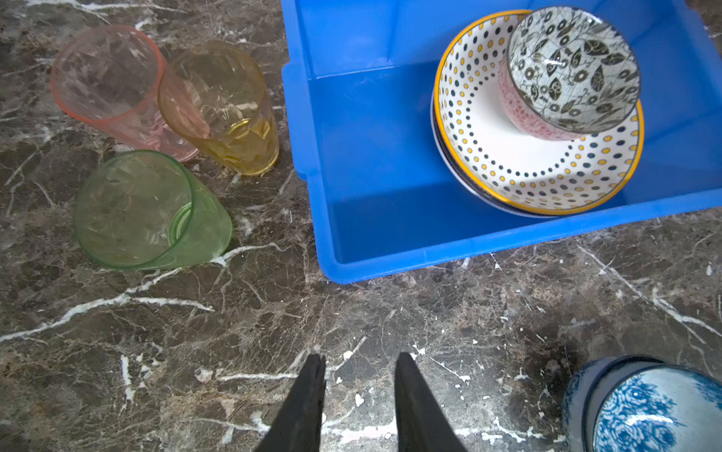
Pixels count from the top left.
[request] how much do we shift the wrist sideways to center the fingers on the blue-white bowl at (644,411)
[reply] 257 millimetres to the right
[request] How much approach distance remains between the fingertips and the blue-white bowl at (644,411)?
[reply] 68 millimetres
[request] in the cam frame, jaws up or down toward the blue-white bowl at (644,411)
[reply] down
